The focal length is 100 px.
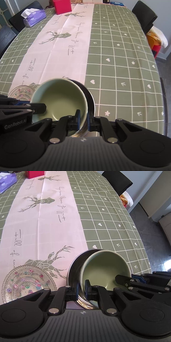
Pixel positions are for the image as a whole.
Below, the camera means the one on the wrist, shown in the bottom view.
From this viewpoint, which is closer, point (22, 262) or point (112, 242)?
point (22, 262)

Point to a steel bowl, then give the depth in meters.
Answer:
(75, 266), 0.178 meters

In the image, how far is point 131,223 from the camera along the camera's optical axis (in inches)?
17.41

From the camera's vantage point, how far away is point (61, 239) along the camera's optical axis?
30.2cm

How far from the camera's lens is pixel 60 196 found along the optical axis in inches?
15.20

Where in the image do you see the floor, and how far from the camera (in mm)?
(152,239), 1709 mm

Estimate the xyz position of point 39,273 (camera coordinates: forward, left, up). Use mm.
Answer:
(224, 115, -41)

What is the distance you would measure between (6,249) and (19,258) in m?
0.07

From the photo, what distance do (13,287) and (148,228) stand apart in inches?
95.37

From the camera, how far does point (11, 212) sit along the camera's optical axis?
29.0 centimetres

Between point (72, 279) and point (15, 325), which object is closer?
point (15, 325)

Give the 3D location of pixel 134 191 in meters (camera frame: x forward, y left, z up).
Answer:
(1.079, -0.724, 0.960)

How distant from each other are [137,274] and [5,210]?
0.61 metres

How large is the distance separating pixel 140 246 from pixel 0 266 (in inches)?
21.41

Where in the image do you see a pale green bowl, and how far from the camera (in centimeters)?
[106,268], 19.2 centimeters

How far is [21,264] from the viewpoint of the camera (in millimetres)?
239

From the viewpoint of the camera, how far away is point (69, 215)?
34.9 centimetres

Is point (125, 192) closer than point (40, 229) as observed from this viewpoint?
No

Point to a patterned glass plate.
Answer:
[27,285]

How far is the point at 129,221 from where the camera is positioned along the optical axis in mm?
442

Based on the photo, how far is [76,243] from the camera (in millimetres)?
311
